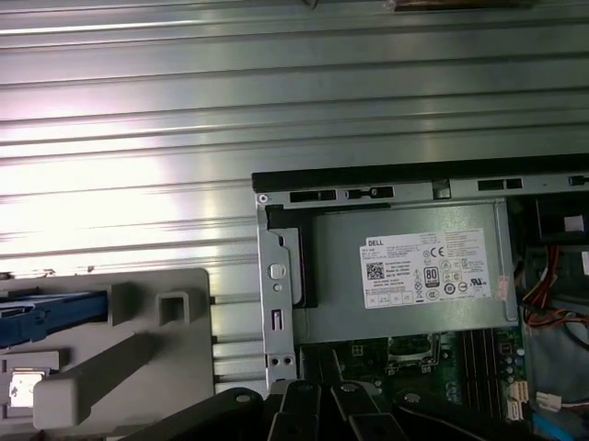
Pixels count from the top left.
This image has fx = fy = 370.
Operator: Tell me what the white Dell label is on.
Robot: The metal power supply
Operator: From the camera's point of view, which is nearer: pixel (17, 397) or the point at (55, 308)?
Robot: The point at (55, 308)
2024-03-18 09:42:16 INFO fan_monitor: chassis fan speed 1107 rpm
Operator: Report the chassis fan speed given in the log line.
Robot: The chassis fan speed is 1107 rpm.
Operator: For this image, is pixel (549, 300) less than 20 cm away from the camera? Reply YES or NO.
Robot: NO
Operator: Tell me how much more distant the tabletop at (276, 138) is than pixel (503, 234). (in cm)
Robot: 16.3 cm
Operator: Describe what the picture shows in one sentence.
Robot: An open Dell computer with a labelled metal power supply and a green circuit board lies on a ribbed metal surface, beside a grey holder carrying a blue part, with black gripper fingers at the bottom edge.
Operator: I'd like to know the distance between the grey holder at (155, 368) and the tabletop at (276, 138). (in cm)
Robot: 26.5 cm
